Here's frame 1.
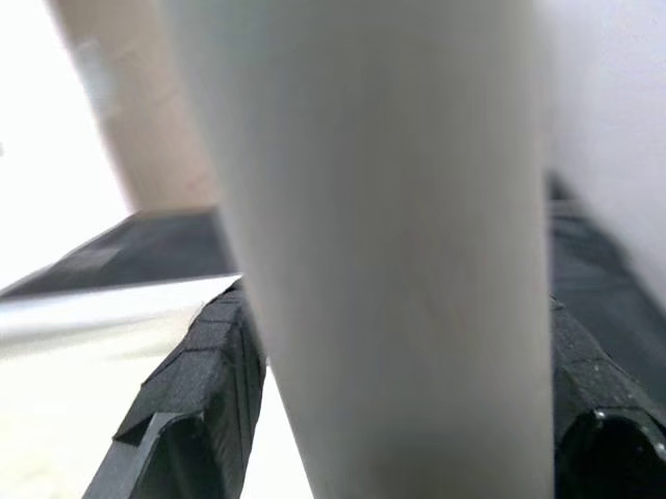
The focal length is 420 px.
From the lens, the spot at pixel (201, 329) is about 74mm away.
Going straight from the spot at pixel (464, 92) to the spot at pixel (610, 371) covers 49mm.
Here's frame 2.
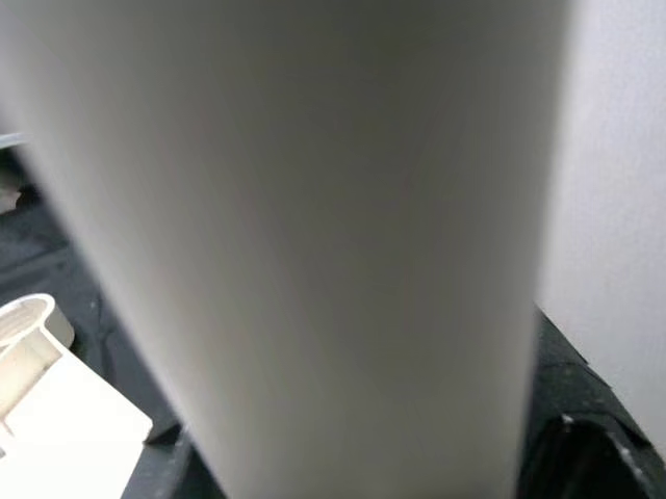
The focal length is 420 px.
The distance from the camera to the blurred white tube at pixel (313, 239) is 54mm.
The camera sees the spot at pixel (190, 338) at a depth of 59mm.
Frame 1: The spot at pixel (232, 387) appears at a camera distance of 68mm.
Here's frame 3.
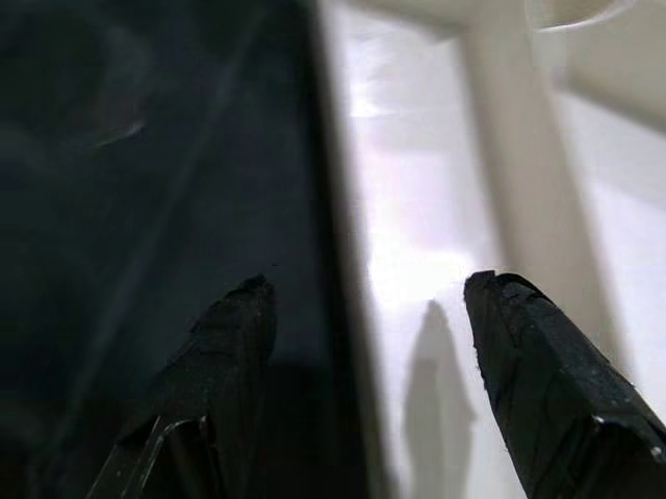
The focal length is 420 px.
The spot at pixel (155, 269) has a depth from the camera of 139mm.
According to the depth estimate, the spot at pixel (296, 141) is 173mm from the camera.
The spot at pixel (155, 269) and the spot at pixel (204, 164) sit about 46mm from each other.
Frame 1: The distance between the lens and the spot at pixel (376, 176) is 51mm.
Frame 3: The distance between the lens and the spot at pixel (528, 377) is 72mm.
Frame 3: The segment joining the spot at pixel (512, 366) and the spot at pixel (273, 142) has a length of 127mm.
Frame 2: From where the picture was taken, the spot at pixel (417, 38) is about 52mm away.
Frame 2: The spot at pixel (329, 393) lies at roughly 63mm from the camera.
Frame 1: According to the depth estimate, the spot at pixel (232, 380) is 69mm from the camera.
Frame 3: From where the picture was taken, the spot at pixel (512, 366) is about 77mm away.
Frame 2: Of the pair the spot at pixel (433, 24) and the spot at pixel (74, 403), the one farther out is the spot at pixel (74, 403).
